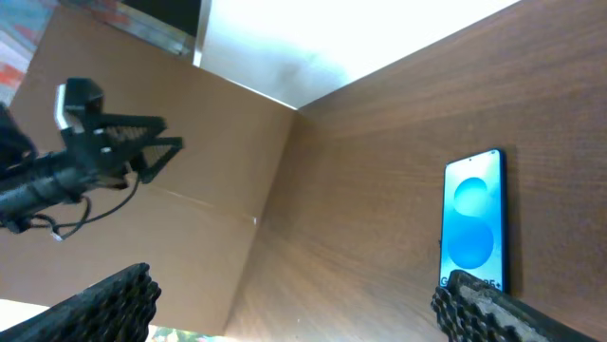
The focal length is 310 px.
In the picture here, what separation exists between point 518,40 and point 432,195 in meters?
0.214

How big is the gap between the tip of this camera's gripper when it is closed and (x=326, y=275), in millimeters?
504

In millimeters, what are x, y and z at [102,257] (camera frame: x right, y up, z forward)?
(-569, -252, 877)

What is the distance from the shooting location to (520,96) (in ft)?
1.122

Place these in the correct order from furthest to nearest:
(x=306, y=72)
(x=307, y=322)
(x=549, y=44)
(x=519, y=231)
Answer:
(x=306, y=72), (x=307, y=322), (x=549, y=44), (x=519, y=231)

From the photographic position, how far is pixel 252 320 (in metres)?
0.811

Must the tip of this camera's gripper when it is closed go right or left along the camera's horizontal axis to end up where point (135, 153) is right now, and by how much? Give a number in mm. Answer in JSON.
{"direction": "left", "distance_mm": 179}

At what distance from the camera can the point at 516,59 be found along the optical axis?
364 millimetres

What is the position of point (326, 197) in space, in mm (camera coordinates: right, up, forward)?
(57, -59, 678)

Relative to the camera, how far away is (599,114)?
269mm

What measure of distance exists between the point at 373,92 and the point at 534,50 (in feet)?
1.073

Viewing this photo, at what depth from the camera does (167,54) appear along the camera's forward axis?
927 mm

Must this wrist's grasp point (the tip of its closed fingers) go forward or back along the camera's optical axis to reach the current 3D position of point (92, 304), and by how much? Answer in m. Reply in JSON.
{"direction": "back", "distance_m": 0.027}

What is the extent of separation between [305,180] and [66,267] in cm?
70.3

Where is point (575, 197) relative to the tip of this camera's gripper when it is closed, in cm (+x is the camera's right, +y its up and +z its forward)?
(23.8, 1.1, 16.9)

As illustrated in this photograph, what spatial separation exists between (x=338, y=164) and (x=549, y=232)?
17.31 inches

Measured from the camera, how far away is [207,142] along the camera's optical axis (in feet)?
3.241

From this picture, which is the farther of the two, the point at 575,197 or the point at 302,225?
the point at 302,225

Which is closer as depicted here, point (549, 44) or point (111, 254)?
point (549, 44)

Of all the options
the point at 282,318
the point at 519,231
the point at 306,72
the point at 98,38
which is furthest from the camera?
the point at 98,38

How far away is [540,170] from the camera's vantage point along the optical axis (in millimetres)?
297

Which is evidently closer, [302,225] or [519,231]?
[519,231]

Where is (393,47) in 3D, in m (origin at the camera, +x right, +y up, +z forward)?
(0.173, 0.228, 0.574)

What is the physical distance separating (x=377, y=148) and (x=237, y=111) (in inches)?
23.73

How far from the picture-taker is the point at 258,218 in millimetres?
1058

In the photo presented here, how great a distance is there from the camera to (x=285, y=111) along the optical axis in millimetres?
1107

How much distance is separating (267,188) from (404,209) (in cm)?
68.1
